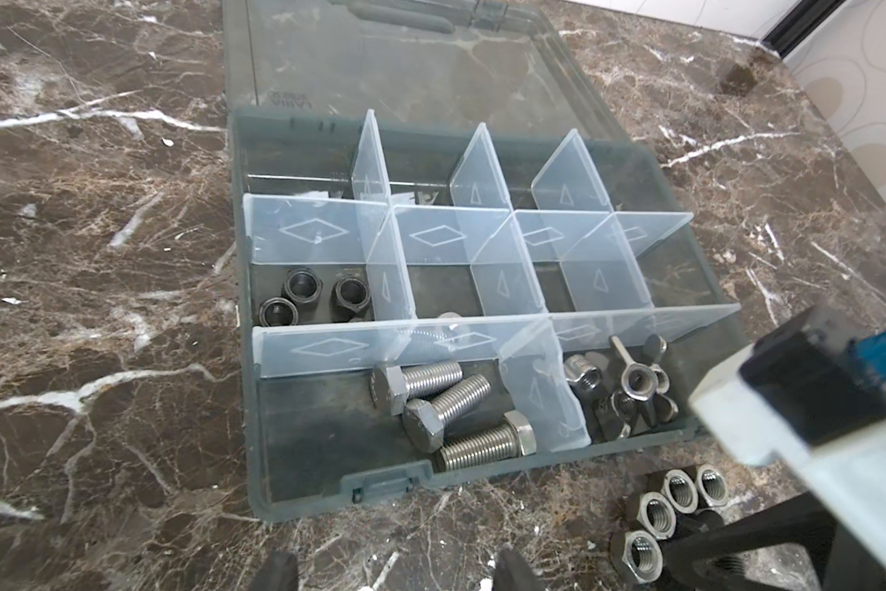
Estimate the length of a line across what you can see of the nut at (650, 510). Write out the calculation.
True size ≈ 2.9 cm
Endpoints: (631, 498), (675, 526)
Size in the image = √((675 - 631)² + (526 - 498)²) = 52 px
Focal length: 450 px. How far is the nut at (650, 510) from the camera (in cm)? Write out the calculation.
Distance = focal length · true size / size in the image = 450 · 2.9 / 52 = 25.1 cm
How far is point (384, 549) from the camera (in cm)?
22.0
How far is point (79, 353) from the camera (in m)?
0.217
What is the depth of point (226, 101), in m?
0.303
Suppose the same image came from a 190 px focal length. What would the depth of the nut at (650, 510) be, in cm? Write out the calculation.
Distance = focal length · true size / size in the image = 190 · 2.9 / 52 = 10.6 cm
